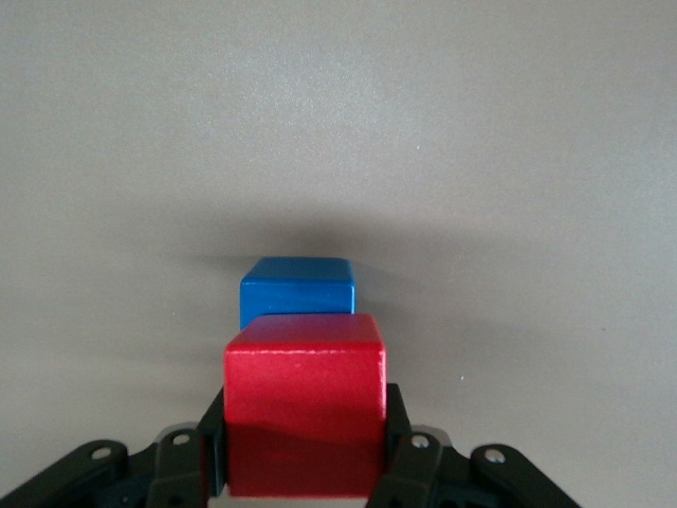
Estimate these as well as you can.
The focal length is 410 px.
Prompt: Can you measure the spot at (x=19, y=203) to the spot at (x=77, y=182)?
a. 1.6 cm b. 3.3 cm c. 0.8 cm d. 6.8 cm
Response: b.

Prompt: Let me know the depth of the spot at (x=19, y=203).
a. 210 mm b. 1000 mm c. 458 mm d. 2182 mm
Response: a.

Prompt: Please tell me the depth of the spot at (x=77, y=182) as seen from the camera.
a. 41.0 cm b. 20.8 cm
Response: b.

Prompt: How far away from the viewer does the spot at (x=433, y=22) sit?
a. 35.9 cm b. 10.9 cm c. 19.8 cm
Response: c.

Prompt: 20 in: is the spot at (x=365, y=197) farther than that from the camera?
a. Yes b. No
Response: b.

